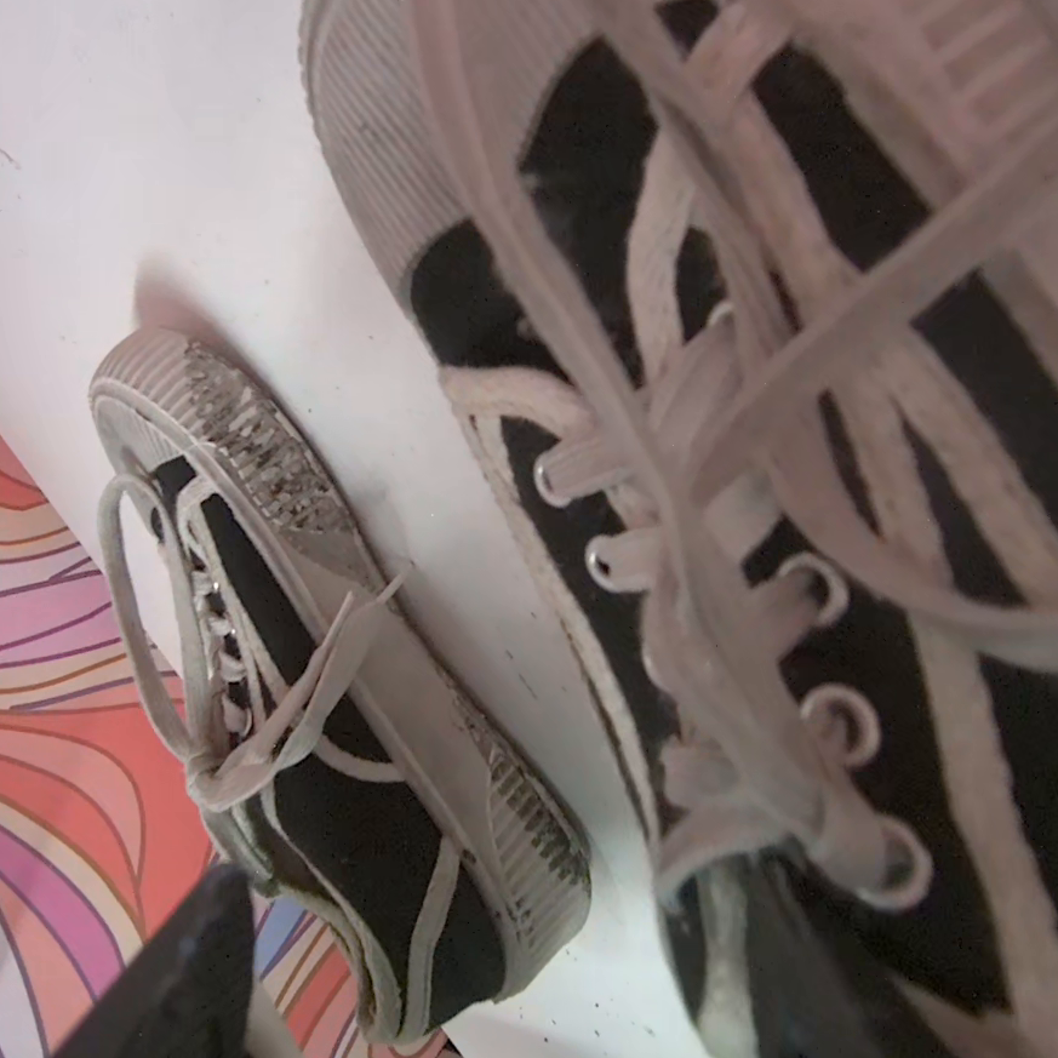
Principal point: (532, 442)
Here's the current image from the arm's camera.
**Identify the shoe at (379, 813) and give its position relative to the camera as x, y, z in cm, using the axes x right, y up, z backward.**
(-4.0, -10.8, -25.4)

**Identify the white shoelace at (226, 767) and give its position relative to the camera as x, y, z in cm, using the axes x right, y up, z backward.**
(-8.8, -9.5, -25.5)

